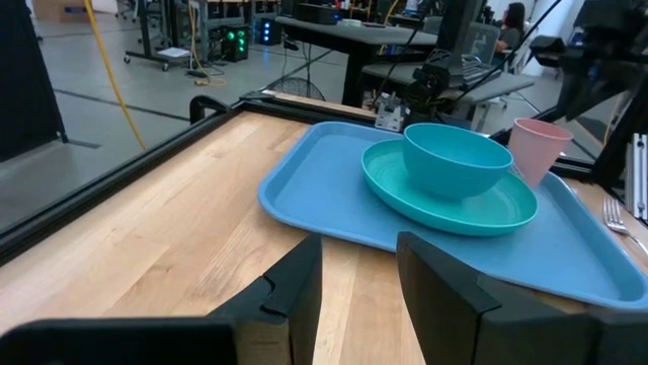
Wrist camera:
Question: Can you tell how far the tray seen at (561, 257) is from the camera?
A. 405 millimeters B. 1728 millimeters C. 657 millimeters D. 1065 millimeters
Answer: A

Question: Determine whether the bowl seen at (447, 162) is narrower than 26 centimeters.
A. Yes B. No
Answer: A

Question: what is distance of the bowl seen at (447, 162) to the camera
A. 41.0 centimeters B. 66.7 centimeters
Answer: A

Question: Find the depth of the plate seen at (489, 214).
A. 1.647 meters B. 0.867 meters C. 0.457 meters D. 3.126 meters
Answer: C

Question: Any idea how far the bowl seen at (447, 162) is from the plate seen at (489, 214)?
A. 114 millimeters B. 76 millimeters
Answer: A

